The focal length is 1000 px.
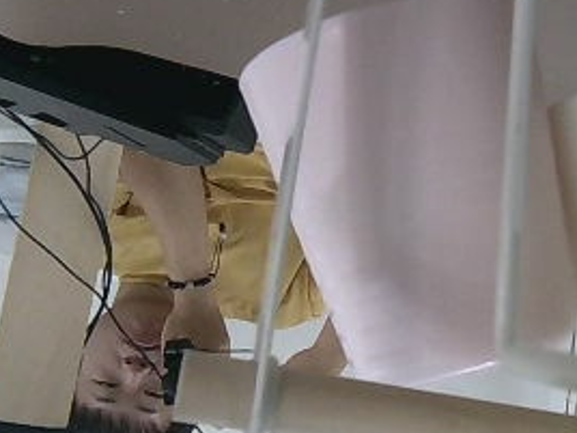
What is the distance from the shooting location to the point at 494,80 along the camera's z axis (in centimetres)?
22.3

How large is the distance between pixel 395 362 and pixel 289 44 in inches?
2.98

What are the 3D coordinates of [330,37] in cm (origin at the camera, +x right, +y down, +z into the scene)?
(0.9, -3.9, 22.3)

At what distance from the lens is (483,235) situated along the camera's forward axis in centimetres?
21.9

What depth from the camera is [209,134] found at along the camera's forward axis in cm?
68.2

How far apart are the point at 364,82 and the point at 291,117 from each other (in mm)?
21

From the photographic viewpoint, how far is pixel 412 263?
22.1 centimetres

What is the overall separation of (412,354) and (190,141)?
0.48m

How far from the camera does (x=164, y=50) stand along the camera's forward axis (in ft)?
2.00

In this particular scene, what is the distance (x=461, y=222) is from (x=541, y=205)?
0.03m

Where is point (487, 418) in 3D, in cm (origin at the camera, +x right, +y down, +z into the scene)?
(4.1, 4.2, 20.2)

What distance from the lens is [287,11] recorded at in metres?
0.49

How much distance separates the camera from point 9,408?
3.906 ft

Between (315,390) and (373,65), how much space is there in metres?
0.07

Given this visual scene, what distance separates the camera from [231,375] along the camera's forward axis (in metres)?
0.19

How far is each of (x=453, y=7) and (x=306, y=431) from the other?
0.320 feet

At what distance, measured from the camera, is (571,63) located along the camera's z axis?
476 millimetres

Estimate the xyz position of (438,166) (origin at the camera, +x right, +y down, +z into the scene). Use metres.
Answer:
(0.033, -0.011, 0.220)
